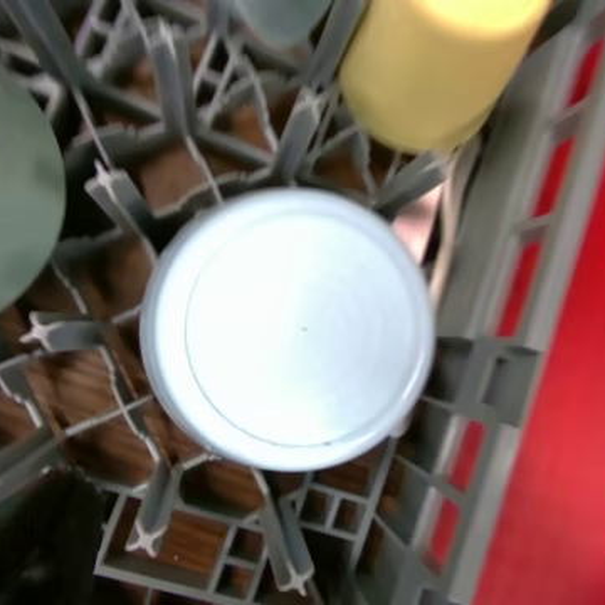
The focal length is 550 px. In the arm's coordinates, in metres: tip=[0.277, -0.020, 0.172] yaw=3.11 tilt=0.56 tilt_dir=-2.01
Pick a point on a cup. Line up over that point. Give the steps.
Cup: pixel (437, 61)
Spot straight below the gripper: (293, 416)
Gap right in the image ≈ 0.050 m
Gap up in the image ≈ 0.128 m
Image right, in the arm's axes = (cos(yaw), sin(yaw)) = (cos(3.11), sin(3.11)) = (-1.000, 0.032)
Image up, in the arm's axes = (-sin(yaw), cos(yaw)) = (-0.032, -1.000)
Move = gap right × image right + gap up × image up = 0.050 × (-1.000, 0.032) + 0.128 × (-0.032, -1.000) = (-0.054, -0.126) m
New position = tip + move = (0.277, -0.020) + (-0.054, -0.126) = (0.223, -0.146) m
Distance to move = √((-0.054)² + (-0.126)²) = 0.137 m
Lined up already (within 0.02 m)? 0.137 ≥ 0.02, so no
